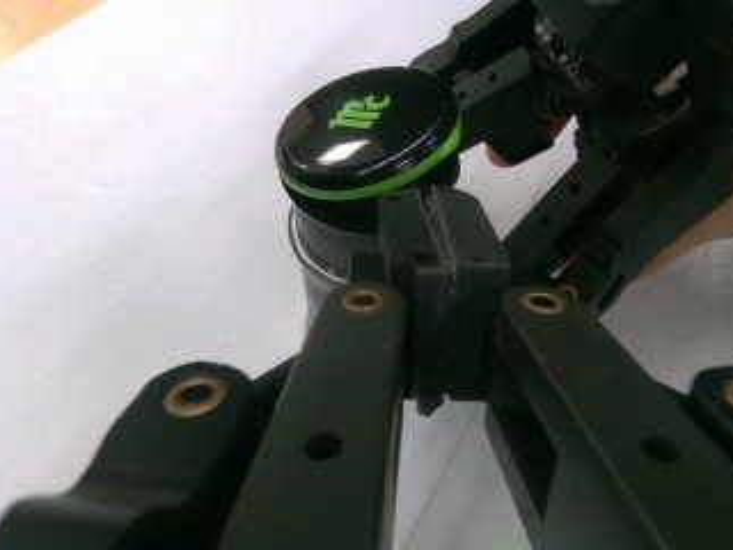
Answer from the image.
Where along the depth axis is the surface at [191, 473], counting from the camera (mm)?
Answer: 52
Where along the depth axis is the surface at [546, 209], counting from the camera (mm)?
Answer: 122
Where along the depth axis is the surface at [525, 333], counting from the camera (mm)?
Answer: 70
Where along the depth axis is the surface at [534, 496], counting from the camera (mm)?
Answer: 72
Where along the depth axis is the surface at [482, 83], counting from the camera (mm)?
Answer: 141
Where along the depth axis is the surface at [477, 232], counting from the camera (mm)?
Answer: 88
